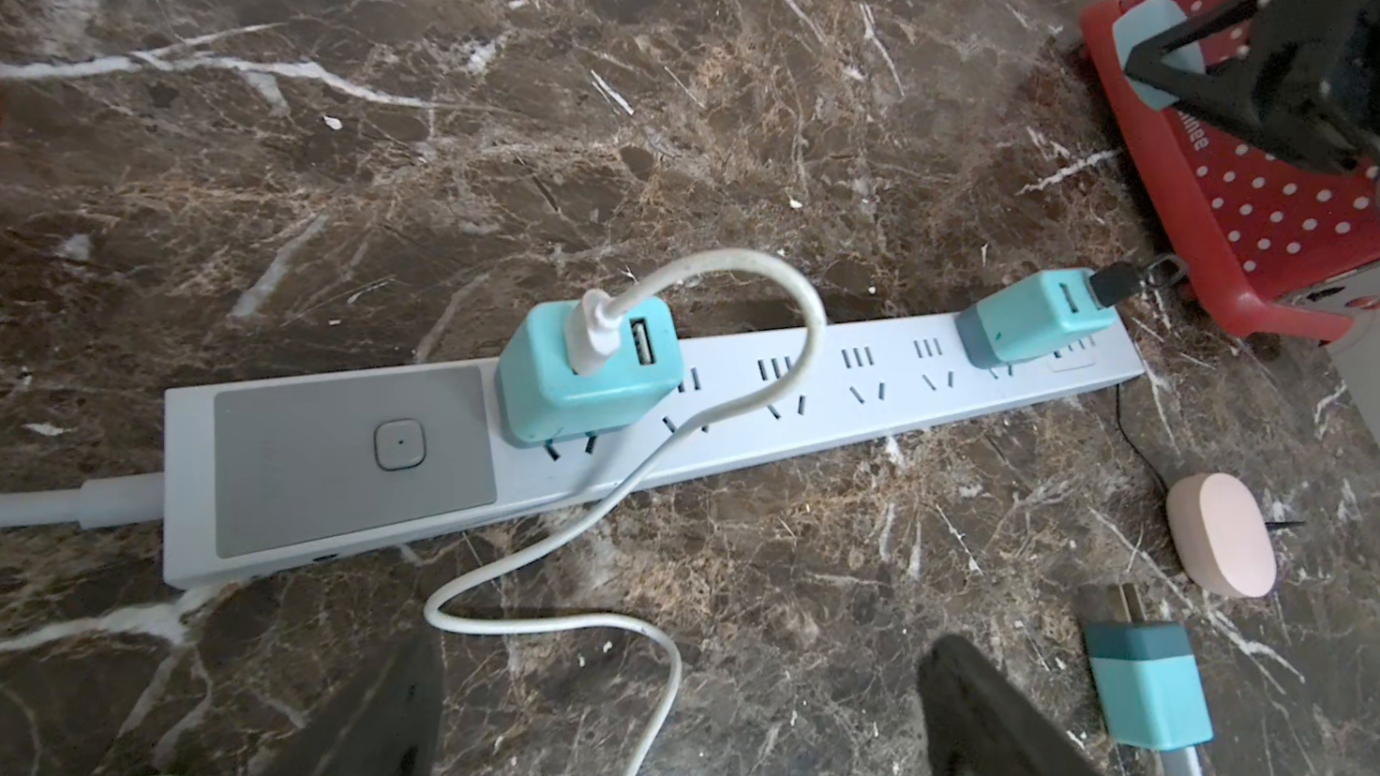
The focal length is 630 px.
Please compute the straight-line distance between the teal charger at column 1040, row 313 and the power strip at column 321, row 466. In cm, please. About 25.8 cm.
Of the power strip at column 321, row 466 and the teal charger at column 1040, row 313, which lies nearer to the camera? The power strip is closest.
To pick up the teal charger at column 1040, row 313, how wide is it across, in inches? That'd be about 1.2 in.
